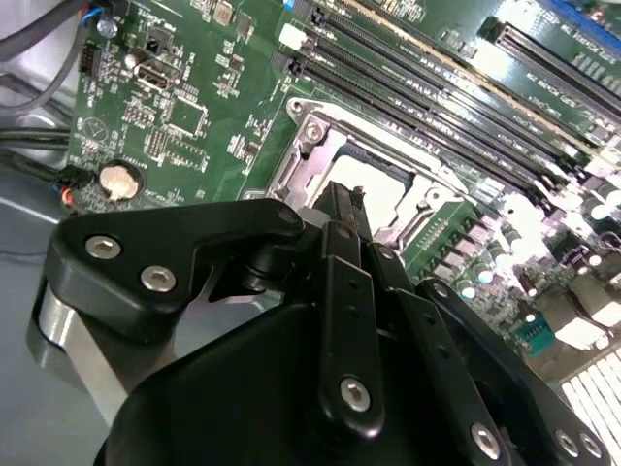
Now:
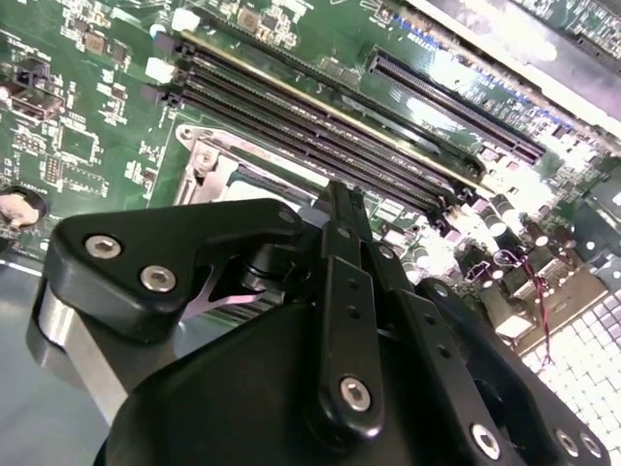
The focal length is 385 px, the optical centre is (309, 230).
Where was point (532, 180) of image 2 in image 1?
out of view
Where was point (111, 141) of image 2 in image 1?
[219, 114]
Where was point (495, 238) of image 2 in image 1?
[595, 222]
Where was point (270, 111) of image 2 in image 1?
[385, 84]
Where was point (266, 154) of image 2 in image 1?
[373, 130]
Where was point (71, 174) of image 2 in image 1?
[174, 148]
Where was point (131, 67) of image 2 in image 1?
[252, 38]
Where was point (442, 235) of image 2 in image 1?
[547, 215]
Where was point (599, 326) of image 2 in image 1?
out of view
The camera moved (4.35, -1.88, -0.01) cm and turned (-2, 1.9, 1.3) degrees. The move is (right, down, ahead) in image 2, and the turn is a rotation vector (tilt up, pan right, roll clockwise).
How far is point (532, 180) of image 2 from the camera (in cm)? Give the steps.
In image 1: out of view, so can't triangulate
Estimated depth ≈ 18.9 cm
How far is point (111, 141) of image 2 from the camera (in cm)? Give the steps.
In image 1: (219, 114)
Lens distortion: small
With the camera's turn undone = (219, 114) rotated by (2, -1.9, -1.3) degrees = (202, 100)
Parallax in x = 202 − 111 = 91 px
Pixels from centre = 202 − 309 = -107 px
Depth = (focal length × move right − pixels from centre × move ahead) ÷ parallax = (385 × 4.35 − (-107) × (-0.01)) ÷ 91 = (1674.75 − 1.07) ÷ 91 = 1673.68 ÷ 91 = 18.4 cm
